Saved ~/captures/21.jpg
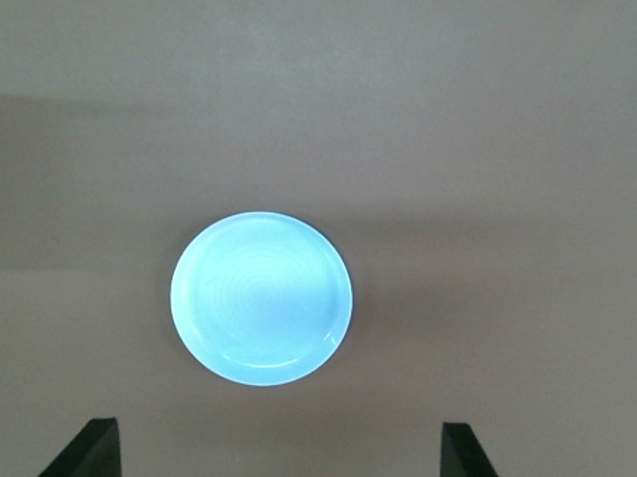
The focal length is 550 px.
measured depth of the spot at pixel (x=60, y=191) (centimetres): 56
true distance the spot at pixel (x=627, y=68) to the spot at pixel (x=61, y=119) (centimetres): 57
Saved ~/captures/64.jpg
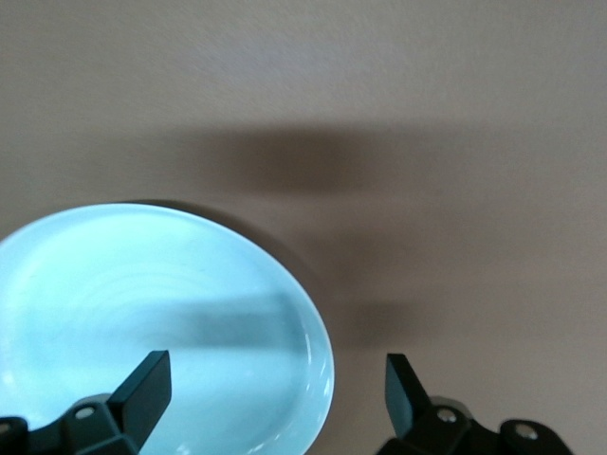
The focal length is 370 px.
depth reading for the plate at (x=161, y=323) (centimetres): 20
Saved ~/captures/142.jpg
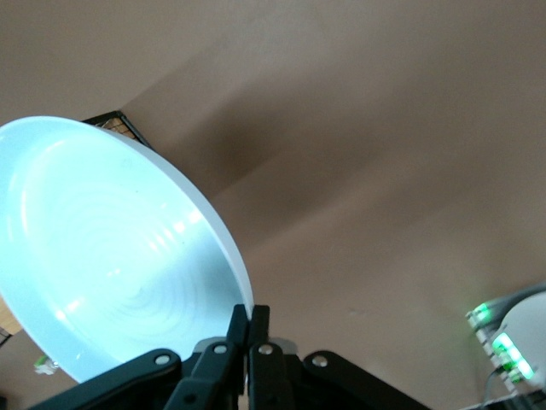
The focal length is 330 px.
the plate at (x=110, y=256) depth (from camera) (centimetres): 18
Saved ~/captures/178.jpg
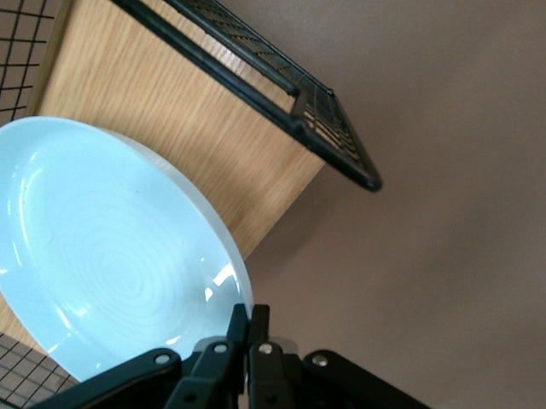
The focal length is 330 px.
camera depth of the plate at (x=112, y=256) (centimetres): 18
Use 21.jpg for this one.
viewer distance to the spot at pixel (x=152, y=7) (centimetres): 53
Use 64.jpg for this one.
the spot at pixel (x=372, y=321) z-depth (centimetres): 20
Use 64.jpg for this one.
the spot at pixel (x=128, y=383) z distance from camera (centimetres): 12
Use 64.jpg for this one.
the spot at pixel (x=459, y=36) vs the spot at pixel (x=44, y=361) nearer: spot at pixel (x=459, y=36)
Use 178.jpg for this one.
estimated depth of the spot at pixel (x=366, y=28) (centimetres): 29
